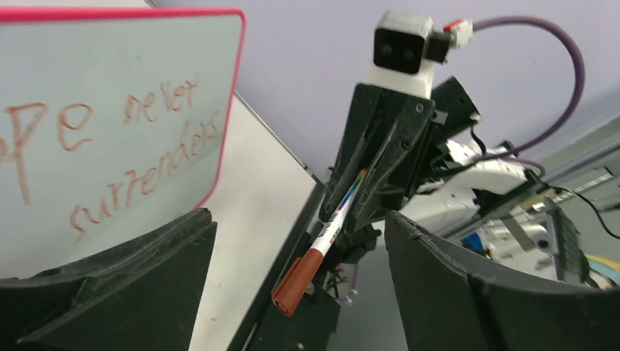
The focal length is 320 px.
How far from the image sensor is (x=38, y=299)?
2.13 inches

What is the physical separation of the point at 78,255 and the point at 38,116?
0.440 feet

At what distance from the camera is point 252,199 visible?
61.3 cm

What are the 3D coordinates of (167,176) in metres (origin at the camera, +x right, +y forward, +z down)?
(-0.163, 0.362, 0.001)

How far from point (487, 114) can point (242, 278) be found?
2.202ft

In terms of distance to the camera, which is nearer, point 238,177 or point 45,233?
point 45,233

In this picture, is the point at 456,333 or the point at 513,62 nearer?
the point at 456,333

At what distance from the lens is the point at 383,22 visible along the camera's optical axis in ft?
0.825

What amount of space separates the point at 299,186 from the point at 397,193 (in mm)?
505

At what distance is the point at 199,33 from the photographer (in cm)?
31.4

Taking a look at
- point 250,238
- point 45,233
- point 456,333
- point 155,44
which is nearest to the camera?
point 456,333

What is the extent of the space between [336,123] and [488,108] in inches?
14.37

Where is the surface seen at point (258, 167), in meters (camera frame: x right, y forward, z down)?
(-0.110, 0.686, -0.016)

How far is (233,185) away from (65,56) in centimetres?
41.4

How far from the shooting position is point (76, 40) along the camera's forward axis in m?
0.195

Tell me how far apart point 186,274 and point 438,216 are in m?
0.514

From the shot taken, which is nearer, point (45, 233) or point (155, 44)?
point (45, 233)

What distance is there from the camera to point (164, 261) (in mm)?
101

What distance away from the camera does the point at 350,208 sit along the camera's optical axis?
0.220 m

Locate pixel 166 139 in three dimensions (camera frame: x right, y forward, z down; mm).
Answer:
(-150, 330, -37)

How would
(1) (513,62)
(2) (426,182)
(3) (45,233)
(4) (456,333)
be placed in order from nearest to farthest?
(4) (456,333) → (3) (45,233) → (2) (426,182) → (1) (513,62)

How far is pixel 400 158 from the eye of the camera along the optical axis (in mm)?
238

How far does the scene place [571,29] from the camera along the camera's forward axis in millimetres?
654
